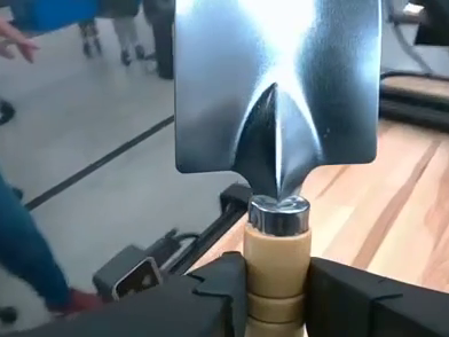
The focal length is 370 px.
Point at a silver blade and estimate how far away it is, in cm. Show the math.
Pixel: (277, 57)
Opposite edges: (175, 99), (377, 99)
Size in the image = 377 − 175 = 202 px
Actual size ≈ 5.0 cm
Depth = focal length × actual size / size in the image = 370 × 5.0 / 202 = 9.2 cm
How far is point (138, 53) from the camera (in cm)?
321.8
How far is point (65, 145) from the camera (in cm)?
224.2
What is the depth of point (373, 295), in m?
0.064
